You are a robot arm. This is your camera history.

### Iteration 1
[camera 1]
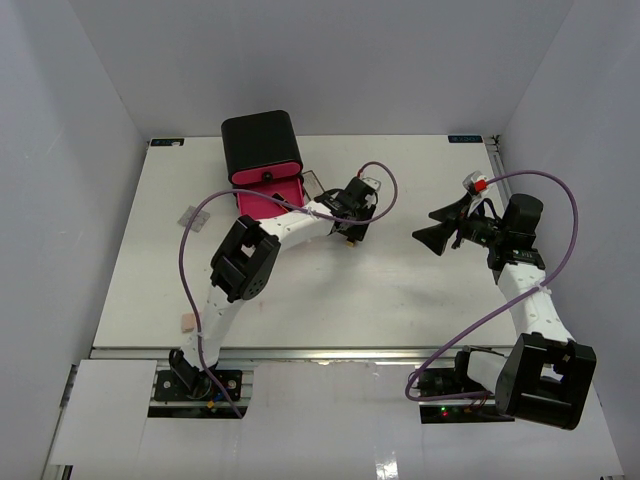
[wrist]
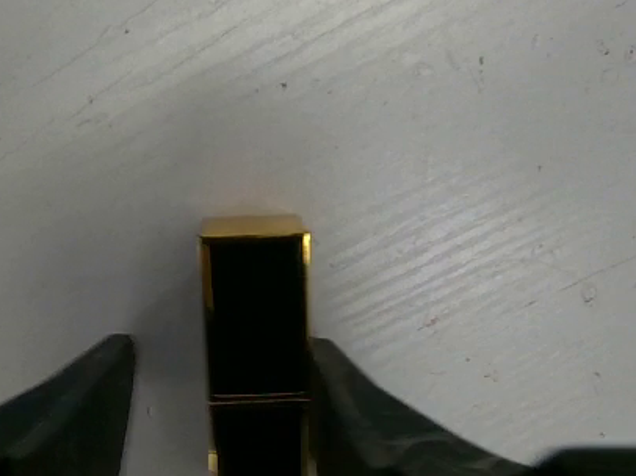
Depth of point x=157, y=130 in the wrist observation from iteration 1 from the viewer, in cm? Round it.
14 cm
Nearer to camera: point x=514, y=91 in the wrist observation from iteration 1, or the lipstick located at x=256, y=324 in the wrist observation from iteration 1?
the lipstick located at x=256, y=324 in the wrist observation from iteration 1

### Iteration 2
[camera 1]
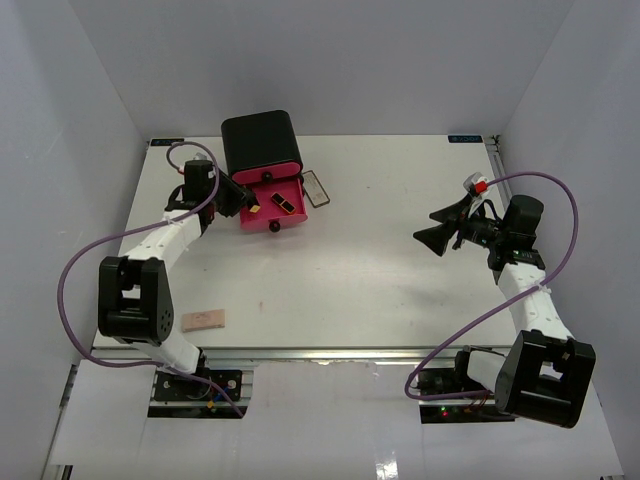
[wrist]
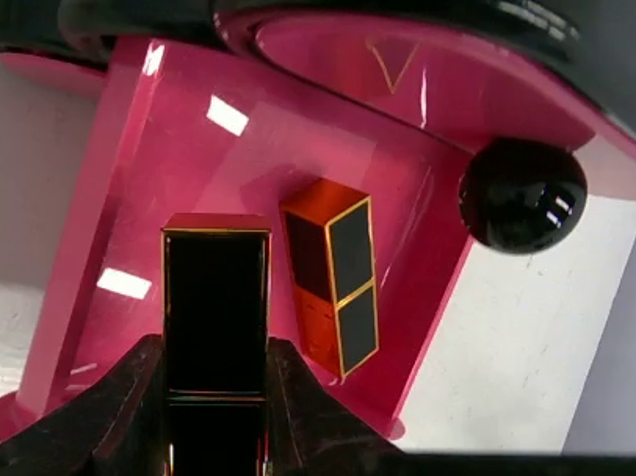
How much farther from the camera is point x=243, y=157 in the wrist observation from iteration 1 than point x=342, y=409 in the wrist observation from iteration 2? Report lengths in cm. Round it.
5 cm
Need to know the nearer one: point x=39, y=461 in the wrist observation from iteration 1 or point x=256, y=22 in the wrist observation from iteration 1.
point x=39, y=461 in the wrist observation from iteration 1
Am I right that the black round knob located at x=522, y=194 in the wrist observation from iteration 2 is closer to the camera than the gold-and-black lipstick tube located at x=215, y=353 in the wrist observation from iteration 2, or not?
no
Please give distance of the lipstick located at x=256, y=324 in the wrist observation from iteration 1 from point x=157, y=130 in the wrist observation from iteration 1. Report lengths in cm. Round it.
5 cm
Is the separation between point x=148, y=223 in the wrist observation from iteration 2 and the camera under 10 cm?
no
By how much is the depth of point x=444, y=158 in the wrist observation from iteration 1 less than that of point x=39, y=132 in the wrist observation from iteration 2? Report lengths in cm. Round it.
7 cm
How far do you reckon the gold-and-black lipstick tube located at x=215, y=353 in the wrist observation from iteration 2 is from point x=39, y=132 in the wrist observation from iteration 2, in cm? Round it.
14 cm
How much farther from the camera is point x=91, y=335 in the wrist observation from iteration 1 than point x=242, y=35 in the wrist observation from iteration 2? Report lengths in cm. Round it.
4 cm
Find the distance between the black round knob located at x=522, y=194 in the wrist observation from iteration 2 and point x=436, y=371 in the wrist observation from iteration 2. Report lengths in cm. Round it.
36 cm
